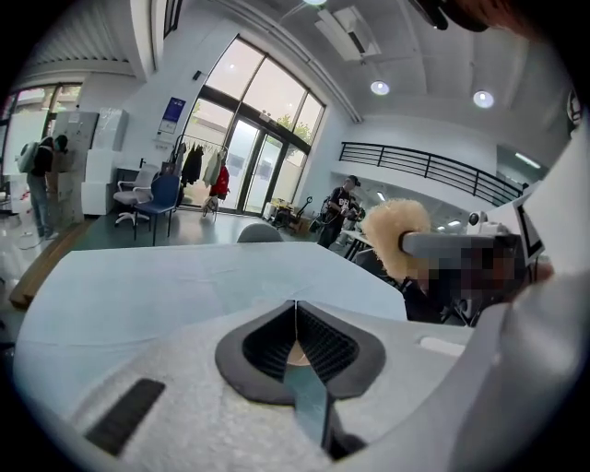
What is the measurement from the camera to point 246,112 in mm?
2668

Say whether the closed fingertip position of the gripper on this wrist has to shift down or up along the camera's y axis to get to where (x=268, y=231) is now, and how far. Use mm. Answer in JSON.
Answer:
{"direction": "up", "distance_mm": 55}

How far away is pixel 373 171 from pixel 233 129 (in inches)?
166.79

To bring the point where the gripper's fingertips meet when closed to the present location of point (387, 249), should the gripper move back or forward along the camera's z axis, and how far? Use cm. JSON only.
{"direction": "forward", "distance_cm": 3.0}

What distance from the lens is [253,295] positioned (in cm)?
32.0

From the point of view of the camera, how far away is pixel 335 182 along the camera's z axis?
5047mm

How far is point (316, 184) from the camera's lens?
14.747 feet

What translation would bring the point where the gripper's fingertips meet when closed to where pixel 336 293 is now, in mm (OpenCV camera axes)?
(132, 158, 334)

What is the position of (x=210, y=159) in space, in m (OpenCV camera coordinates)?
(-1.689, -1.464, 2.338)

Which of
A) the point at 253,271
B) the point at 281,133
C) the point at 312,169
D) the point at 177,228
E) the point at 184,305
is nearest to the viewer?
the point at 184,305

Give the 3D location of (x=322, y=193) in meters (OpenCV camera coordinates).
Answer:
(0.951, -1.384, 4.762)

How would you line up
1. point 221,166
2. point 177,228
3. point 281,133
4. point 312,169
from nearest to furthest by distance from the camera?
point 177,228 → point 221,166 → point 281,133 → point 312,169

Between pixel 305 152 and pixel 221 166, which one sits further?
pixel 305 152

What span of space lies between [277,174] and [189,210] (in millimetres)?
2545

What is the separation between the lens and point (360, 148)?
166.38 inches

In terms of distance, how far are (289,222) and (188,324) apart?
362.3 cm

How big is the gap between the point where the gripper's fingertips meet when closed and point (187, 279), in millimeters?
320

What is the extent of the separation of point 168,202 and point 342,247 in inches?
154.32

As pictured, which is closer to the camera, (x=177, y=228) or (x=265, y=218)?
(x=177, y=228)

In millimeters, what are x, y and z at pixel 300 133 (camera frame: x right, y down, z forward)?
(181, -3140, 3857)

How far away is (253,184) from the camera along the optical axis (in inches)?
143.10

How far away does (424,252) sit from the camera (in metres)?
0.107

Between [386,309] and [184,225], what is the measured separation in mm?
2831

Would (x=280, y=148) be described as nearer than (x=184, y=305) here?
No

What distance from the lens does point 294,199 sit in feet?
14.580

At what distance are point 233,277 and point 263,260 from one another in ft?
0.496

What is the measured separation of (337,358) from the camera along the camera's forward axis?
55mm
